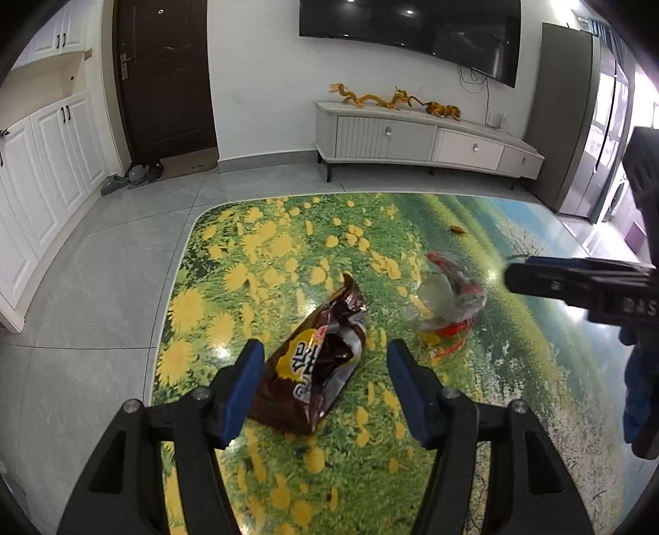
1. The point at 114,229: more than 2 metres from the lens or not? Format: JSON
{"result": false}
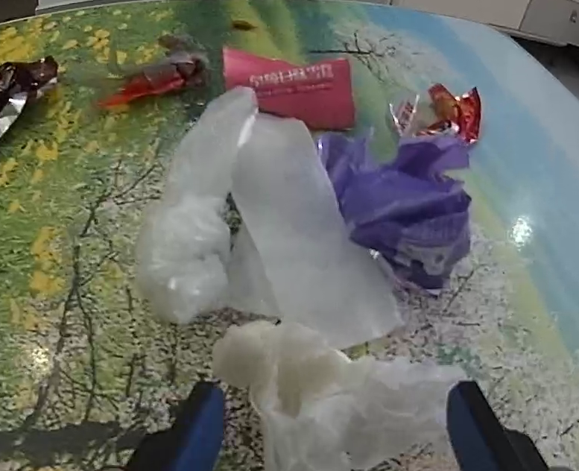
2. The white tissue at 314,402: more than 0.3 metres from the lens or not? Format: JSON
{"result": false}
